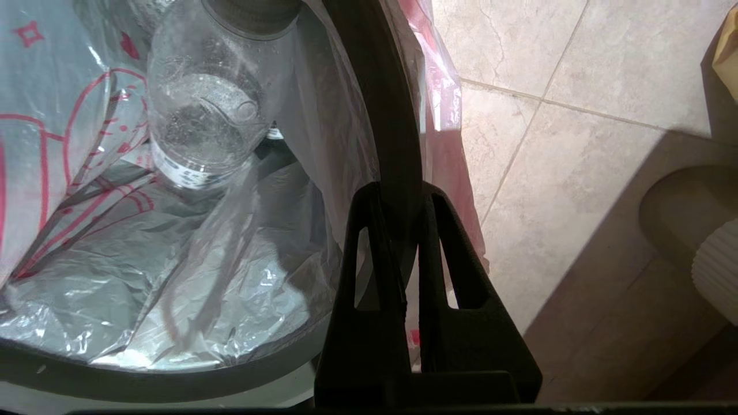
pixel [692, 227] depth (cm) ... 43.5
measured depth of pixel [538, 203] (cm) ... 49.6
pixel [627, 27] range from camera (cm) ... 37.8
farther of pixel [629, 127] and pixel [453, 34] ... pixel [629, 127]
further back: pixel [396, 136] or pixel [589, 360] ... pixel [589, 360]
